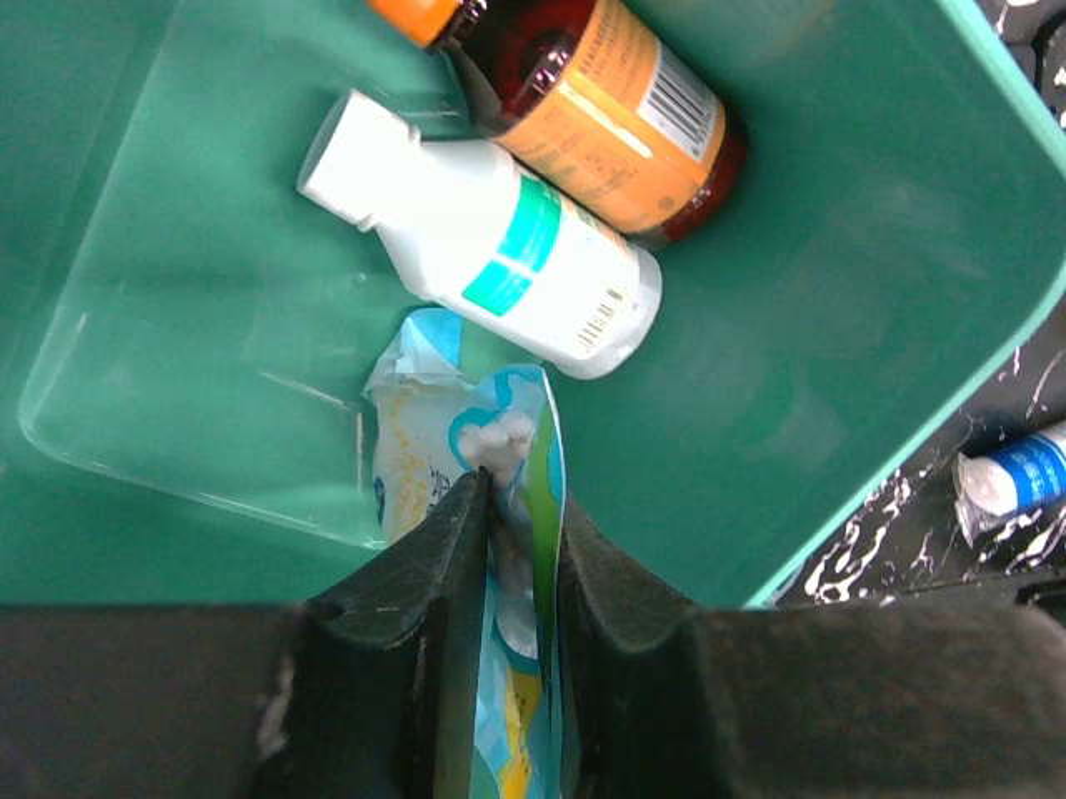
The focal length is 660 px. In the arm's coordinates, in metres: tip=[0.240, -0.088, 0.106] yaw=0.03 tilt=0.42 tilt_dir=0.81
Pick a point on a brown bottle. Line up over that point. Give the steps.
Brown bottle: pixel (572, 84)
Spot straight below the gripper: (443, 336)
Error right in the image ≈ 0.027 m
Error up in the image ≈ 0.077 m
Image right, in the arm's axes = (cos(yaw), sin(yaw)) = (cos(0.03), sin(0.03)) = (1.000, 0.030)
Image up, in the arm's axes = (-sin(yaw), cos(yaw)) = (-0.030, 1.000)
Move = error right × image right + error up × image up = 0.027 × (1.000, 0.030) + 0.077 × (-0.030, 1.000) = (0.025, 0.078) m
New position = tip + move = (0.240, -0.088) + (0.025, 0.078) = (0.265, -0.010) m
Distance to move = √(0.025² + 0.078²) = 0.082 m
Lined up to begin with (within 0.02 m)? 0.082 ≥ 0.02, so no
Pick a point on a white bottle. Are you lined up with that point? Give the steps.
White bottle: pixel (483, 240)
Spot straight below the gripper: (443, 336)
Error right in the image ≈ 0.005 m
Error up in the image ≈ 0.043 m
Image right, in the arm's axes = (cos(yaw), sin(yaw)) = (cos(0.03), sin(0.03)) = (1.000, 0.030)
Image up, in the arm's axes = (-sin(yaw), cos(yaw)) = (-0.030, 1.000)
Move = error right × image right + error up × image up = 0.005 × (1.000, 0.030) + 0.043 × (-0.030, 1.000) = (0.004, 0.043) m
New position = tip + move = (0.240, -0.088) + (0.004, 0.043) = (0.244, -0.045) m
Distance to move = √(0.004² + 0.043²) = 0.043 m
Lined up (within 0.02 m)? 0.043 ≥ 0.02, so no
